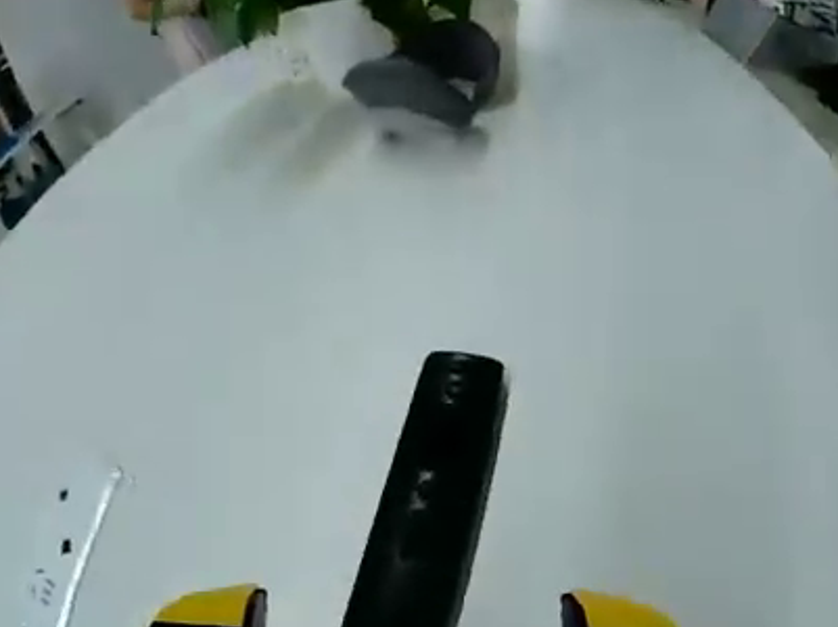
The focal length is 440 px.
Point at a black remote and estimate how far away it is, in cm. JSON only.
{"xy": [400, 623], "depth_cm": 14.1}
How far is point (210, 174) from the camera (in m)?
0.37
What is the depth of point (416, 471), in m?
0.17
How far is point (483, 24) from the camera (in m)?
0.33
